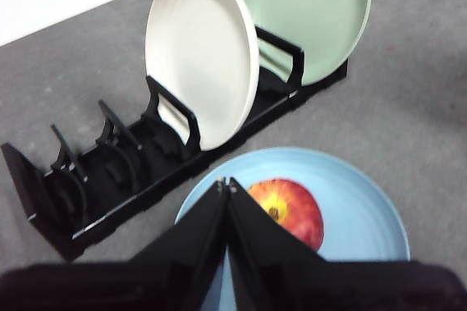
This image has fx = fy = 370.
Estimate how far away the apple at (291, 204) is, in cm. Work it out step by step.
True size ≈ 6.1 cm
Edges: (267, 180), (323, 237)
Size in pixels = √((323 - 267)² + (237 - 180)²) = 80 px
Distance = focal length · true size / size in pixels = 370 · 6.1 / 80 = 28.2 cm
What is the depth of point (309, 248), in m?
0.08
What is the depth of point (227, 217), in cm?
11.1
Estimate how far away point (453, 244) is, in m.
0.32
